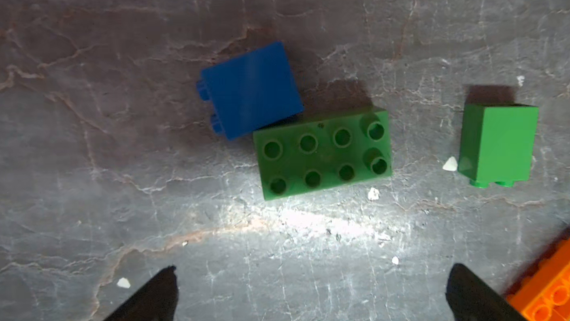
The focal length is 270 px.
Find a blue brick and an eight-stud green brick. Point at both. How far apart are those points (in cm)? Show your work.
Blue brick: at (251, 90), depth ≈ 12.4 cm
Eight-stud green brick: at (324, 153), depth ≈ 12.8 cm
Difference across the image ≈ 4.3 cm
Depth difference = 12.8 - 12.4 = 0.4 cm
Total distance = sqrt(difference across the image^2 + depth difference^2) = sqrt(4.3^2 + 0.4^2) = 4.3 cm
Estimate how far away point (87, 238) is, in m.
0.14
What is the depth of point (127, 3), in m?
0.12
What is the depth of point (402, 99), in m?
0.15
